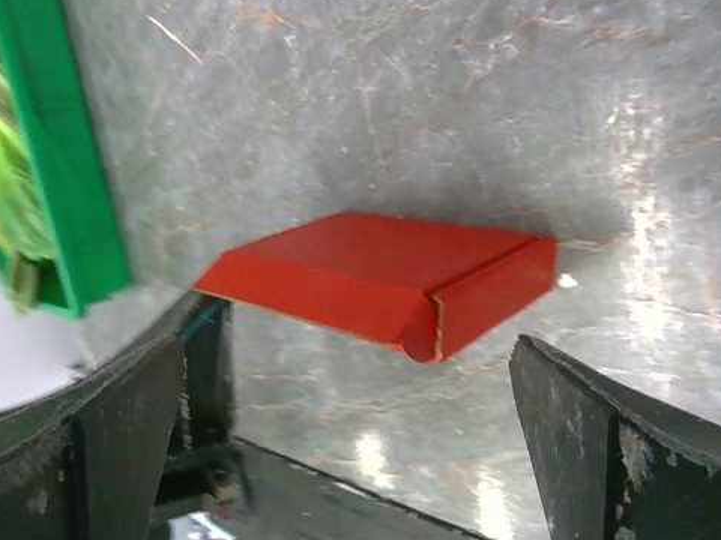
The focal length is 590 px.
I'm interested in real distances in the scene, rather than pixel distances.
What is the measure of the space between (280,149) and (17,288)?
38.9cm

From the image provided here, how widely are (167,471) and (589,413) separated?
8.44 inches

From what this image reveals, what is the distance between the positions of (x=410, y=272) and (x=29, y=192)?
17.02 inches

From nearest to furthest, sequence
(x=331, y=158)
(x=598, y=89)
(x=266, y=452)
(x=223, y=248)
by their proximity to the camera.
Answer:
(x=598, y=89) → (x=331, y=158) → (x=223, y=248) → (x=266, y=452)

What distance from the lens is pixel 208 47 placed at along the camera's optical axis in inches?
14.73

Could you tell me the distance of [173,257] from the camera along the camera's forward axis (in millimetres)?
486

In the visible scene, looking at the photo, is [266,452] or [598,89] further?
[266,452]

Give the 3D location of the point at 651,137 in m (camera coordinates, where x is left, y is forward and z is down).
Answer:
(-0.103, 0.208, -0.047)

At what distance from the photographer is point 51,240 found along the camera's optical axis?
0.504 metres

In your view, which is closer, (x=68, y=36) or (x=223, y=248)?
(x=223, y=248)

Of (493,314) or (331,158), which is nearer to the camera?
(493,314)

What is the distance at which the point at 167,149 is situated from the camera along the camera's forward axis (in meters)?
0.444

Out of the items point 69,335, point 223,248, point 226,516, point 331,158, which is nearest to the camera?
point 331,158

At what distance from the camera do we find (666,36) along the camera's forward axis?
19.7 cm

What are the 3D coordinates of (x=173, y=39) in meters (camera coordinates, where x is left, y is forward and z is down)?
(0.128, 0.399, -0.157)

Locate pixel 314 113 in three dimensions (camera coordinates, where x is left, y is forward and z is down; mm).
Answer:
(25, 324, -86)

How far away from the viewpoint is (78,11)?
0.488 m

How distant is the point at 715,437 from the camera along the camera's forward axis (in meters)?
0.084

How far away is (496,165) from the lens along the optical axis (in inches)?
10.00

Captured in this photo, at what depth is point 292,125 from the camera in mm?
339

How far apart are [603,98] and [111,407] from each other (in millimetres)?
195

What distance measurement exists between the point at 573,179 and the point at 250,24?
212mm

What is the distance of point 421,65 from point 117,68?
303 millimetres
